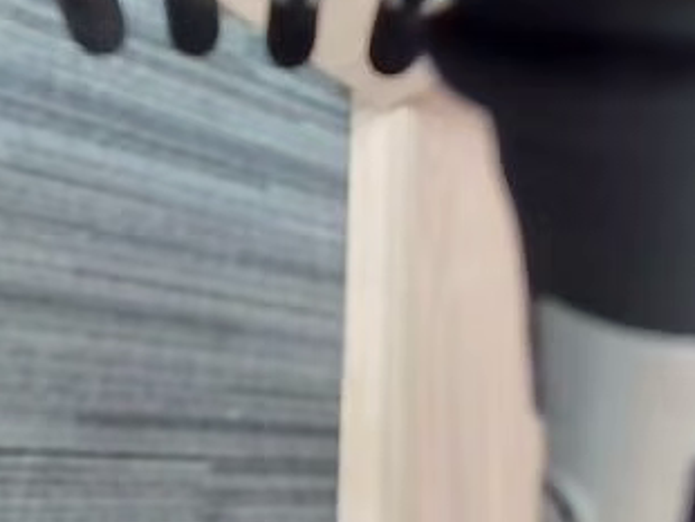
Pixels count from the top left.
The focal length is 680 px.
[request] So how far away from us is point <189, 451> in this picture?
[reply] 479 millimeters
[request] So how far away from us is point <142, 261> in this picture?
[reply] 477 millimeters
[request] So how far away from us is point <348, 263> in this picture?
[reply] 596 millimeters
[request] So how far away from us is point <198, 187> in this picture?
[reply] 515 millimeters
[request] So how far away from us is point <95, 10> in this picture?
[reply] 136 millimeters
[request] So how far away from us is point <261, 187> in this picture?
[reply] 551 millimeters
